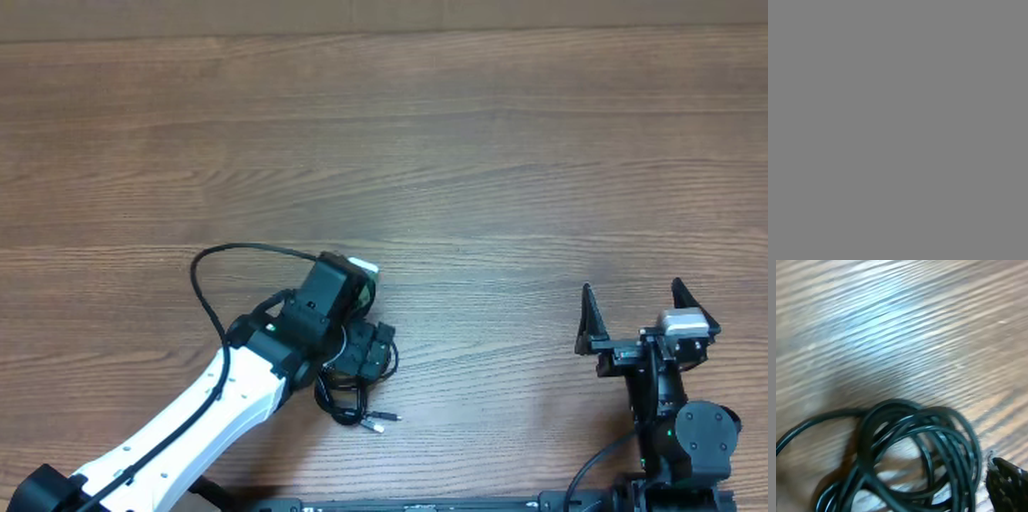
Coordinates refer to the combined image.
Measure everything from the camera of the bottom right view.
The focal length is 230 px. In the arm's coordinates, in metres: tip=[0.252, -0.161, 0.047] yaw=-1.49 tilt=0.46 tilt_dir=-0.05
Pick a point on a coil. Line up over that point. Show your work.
Coil: at (914, 452)
Going straight down, the gripper lands at: (873, 440)
Offset right in the picture ≈ 0.029 m
Offset up in the picture ≈ -0.011 m
Picture right, in the arm's axes = (cos(yaw), sin(yaw)) = (cos(-1.49), sin(-1.49)) = (0.081, -0.997)
Picture up, in the arm's axes = (-sin(yaw), cos(yaw)) = (0.997, 0.081)
Move = offset right × picture right + offset up × picture up = 0.029 × (0.081, -0.997) + (-0.011) × (0.997, 0.081) = (-0.009, -0.030) m
Target = tip + move = (0.252, -0.161) + (-0.009, -0.030) = (0.243, -0.191) m
Distance to move = √((-0.009)² + (-0.030)²) = 0.031 m
Lined up already (within 0.02 m)? 0.031 ≥ 0.02, so no
